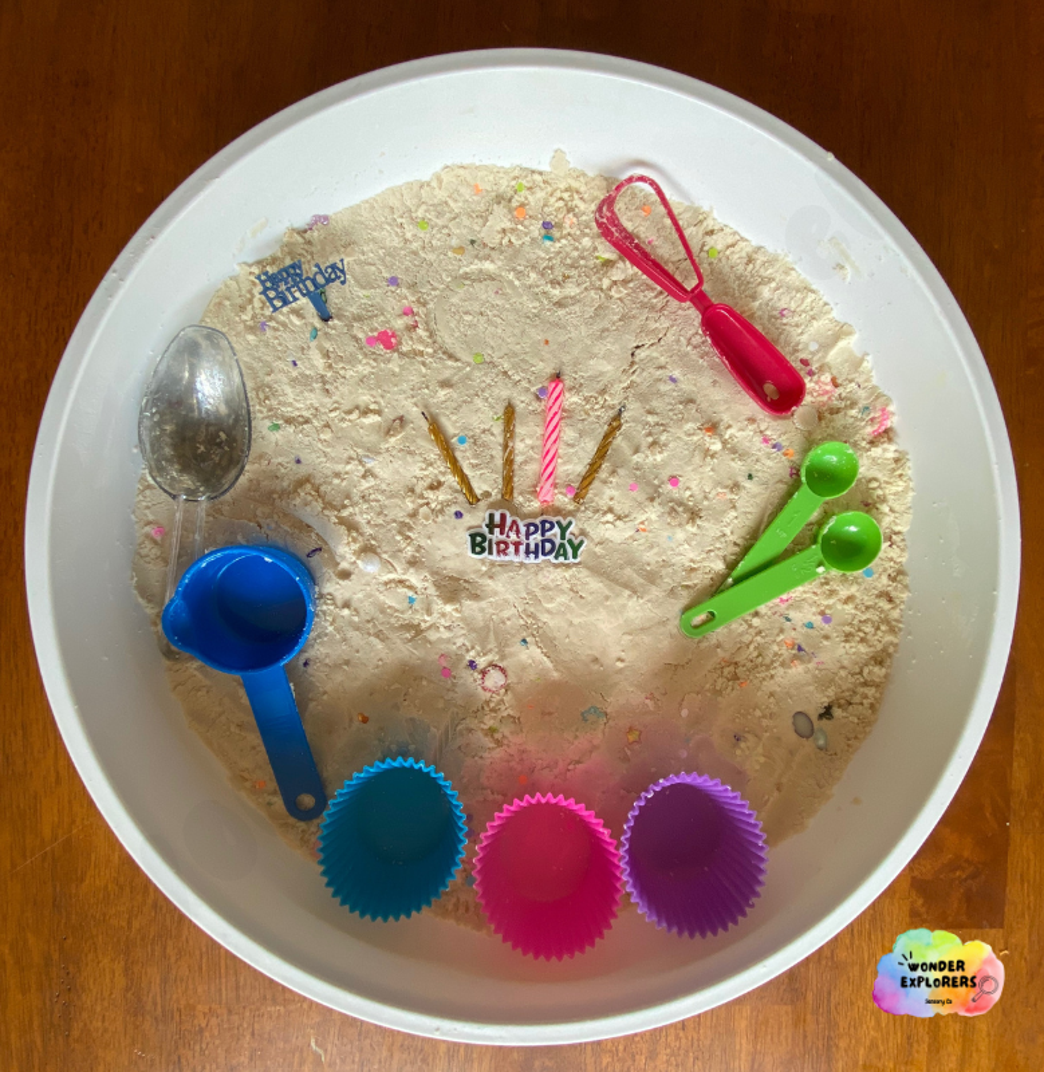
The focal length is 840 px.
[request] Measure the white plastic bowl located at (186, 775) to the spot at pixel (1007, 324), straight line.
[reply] Estimated: 444mm.
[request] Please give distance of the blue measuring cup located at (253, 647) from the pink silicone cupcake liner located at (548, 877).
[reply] approx 171mm
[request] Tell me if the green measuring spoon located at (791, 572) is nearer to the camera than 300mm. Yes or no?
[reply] No.
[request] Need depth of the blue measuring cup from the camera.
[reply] Around 384mm.
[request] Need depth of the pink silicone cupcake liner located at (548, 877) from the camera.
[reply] The depth is 388mm.
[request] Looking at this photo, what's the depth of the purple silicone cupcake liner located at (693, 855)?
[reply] It's about 389mm away.
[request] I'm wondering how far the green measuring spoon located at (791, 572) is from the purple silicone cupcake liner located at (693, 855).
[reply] approx 138mm
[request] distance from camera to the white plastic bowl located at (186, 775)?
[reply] Estimated at 390mm.
